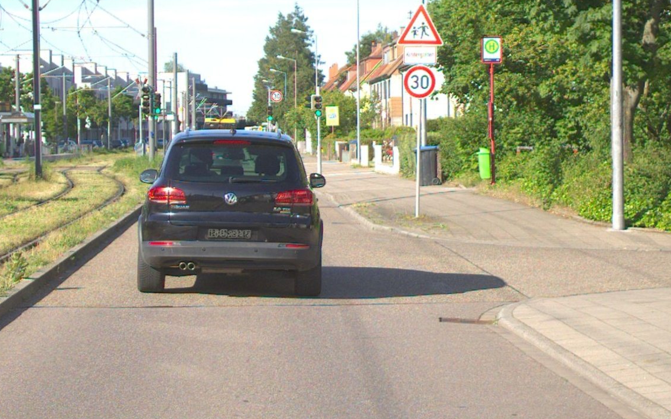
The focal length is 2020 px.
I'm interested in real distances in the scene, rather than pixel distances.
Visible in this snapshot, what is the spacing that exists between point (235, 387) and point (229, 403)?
0.89 meters

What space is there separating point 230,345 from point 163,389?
272cm

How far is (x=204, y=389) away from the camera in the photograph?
1273 centimetres

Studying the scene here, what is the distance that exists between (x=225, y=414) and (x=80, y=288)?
944cm

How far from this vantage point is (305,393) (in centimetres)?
1271

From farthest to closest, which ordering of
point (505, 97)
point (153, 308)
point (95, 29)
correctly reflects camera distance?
point (95, 29), point (505, 97), point (153, 308)

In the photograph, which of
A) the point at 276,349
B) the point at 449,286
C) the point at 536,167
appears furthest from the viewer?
the point at 536,167

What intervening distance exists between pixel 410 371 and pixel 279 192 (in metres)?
5.47

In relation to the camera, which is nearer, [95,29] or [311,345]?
[311,345]

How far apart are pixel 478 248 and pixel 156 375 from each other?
629 inches

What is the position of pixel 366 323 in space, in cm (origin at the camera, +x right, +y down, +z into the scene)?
(27, 99, 1779)

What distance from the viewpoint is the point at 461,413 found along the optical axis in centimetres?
1183

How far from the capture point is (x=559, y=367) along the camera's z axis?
579 inches

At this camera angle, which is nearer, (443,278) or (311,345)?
(311,345)

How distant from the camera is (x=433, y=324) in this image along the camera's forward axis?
17.8m

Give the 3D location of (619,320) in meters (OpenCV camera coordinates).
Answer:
(2.42, 0.94, 17.36)

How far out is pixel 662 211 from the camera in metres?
32.6

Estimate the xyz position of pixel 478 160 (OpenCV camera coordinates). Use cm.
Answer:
(373, -128, 5312)

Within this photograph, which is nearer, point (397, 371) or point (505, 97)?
point (397, 371)

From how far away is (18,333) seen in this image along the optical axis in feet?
52.1

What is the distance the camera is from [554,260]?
26.4m

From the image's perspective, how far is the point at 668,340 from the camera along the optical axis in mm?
15460

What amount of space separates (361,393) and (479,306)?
721cm
